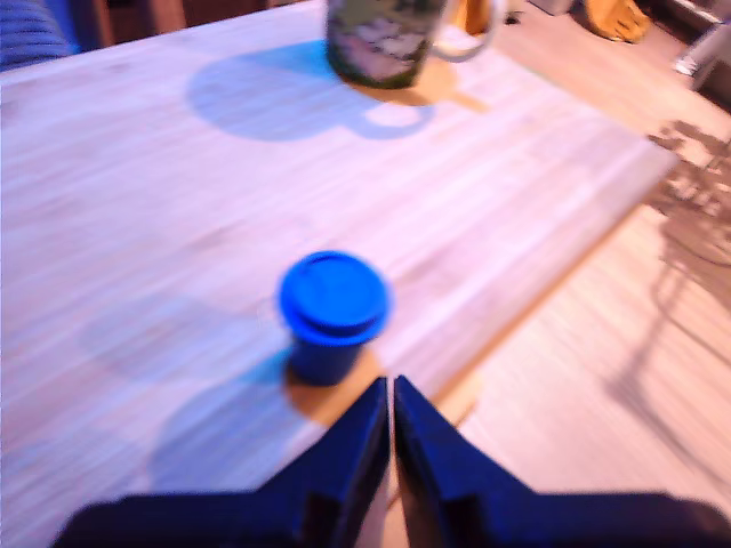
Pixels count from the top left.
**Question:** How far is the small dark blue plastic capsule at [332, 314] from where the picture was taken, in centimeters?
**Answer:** 15.3 centimeters

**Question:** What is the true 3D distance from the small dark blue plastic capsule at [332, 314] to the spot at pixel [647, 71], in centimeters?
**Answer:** 258.1 centimeters

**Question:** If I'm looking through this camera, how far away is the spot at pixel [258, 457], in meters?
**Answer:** 0.166 meters

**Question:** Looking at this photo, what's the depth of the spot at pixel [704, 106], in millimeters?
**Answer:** 2127 millimeters

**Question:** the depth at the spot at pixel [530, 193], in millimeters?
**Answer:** 280 millimeters

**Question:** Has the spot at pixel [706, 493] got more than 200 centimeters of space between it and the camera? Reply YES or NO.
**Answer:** NO

